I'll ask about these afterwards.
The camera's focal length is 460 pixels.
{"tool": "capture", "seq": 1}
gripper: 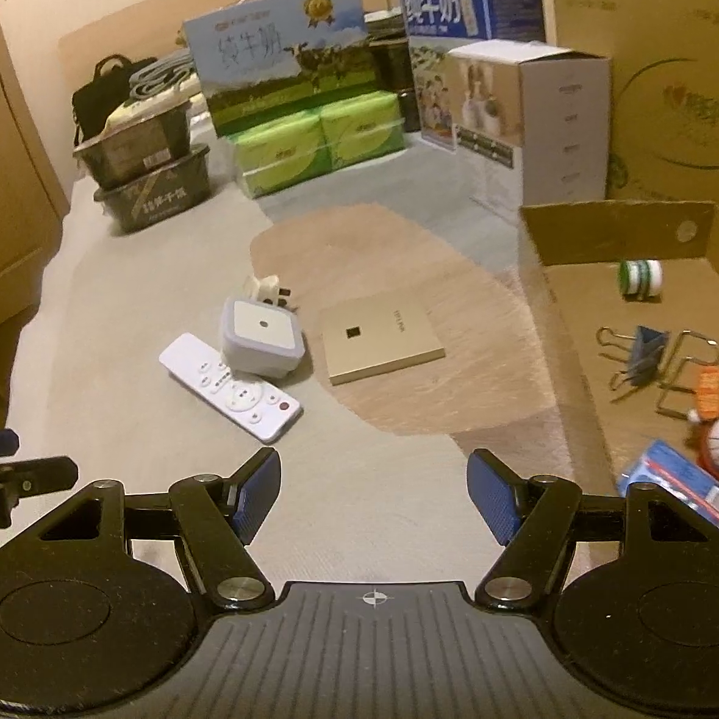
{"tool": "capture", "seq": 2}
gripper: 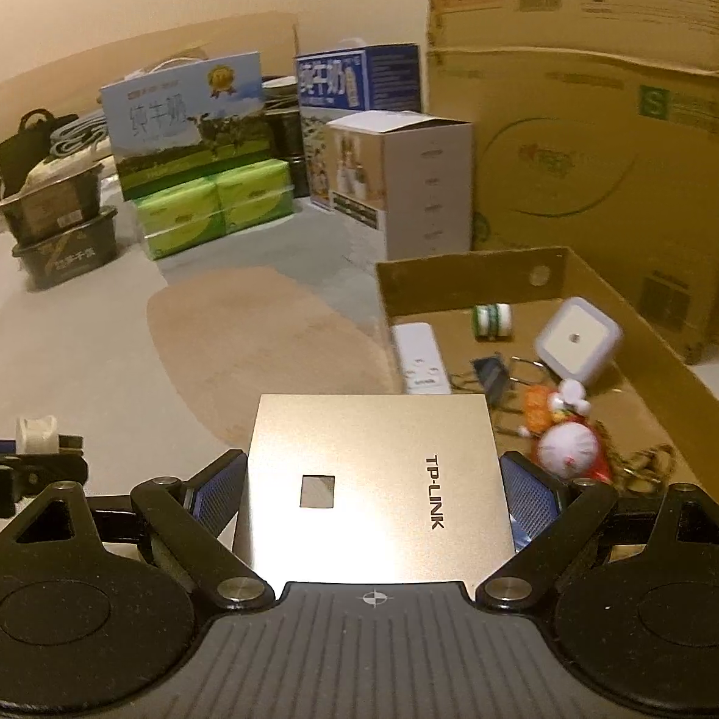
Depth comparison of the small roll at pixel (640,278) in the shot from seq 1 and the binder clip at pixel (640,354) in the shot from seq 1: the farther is the small roll.
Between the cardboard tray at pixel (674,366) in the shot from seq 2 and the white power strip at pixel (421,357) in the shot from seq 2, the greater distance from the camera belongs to the white power strip.
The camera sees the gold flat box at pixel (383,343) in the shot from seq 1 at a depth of 35.0 centimetres.
